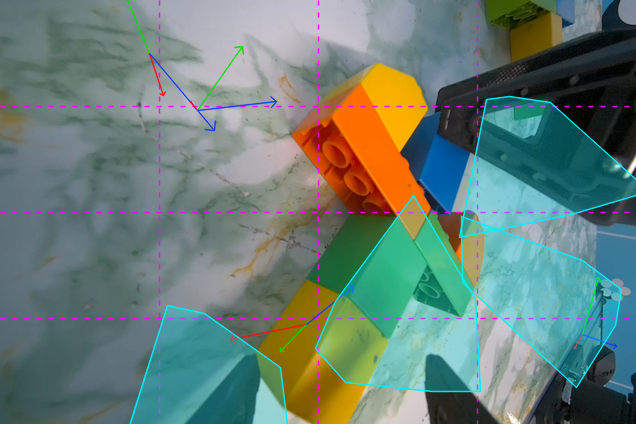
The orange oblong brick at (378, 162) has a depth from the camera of 0.11 meters.
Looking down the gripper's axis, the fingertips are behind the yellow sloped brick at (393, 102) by 0.06 meters.
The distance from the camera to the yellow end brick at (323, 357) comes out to 0.09 meters.
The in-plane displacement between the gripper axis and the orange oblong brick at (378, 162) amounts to 0.02 meters right and 0.06 meters up.
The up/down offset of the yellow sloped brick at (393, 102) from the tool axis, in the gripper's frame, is 0.08 meters up.
